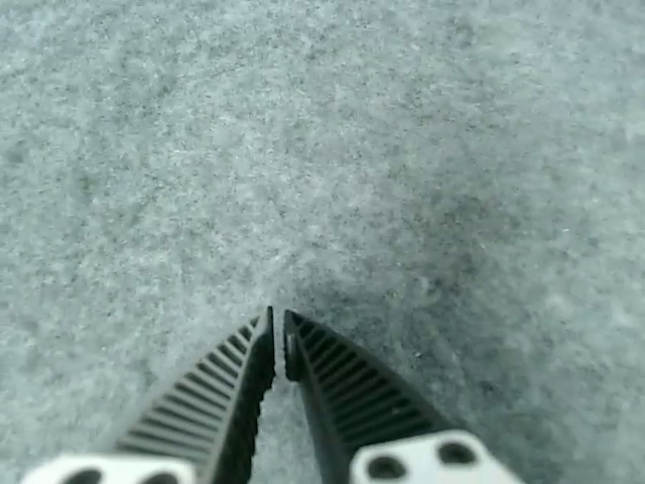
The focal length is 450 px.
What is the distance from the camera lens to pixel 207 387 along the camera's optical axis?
0.309 feet

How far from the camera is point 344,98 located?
0.580 ft

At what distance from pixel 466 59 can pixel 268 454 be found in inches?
6.37

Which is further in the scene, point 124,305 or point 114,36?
point 114,36

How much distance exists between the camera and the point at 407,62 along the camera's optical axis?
0.18 m

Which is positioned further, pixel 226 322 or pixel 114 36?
pixel 114 36

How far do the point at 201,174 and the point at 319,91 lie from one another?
5.7cm

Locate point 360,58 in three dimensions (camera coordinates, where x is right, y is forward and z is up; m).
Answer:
(0.016, 0.182, 0.074)

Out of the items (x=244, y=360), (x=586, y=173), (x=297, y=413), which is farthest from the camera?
(x=586, y=173)

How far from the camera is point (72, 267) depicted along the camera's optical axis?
0.16 m

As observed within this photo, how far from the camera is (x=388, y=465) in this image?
70 millimetres

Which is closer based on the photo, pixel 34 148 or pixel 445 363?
pixel 445 363

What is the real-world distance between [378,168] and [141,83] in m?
0.10

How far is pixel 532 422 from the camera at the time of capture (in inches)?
5.61

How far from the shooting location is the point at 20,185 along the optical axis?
16.7 centimetres

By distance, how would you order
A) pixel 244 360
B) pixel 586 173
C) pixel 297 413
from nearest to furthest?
pixel 244 360 < pixel 297 413 < pixel 586 173

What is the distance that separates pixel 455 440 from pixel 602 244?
0.393ft

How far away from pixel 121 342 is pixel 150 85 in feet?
0.33

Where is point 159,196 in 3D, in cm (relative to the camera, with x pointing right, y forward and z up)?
(-5.8, 16.5, 1.7)

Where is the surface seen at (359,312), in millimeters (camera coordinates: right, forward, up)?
(13, 152, -23)

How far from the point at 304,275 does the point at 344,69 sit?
8.5 cm

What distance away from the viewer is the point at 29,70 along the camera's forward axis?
0.18 m

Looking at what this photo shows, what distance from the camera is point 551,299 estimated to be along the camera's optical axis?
153mm
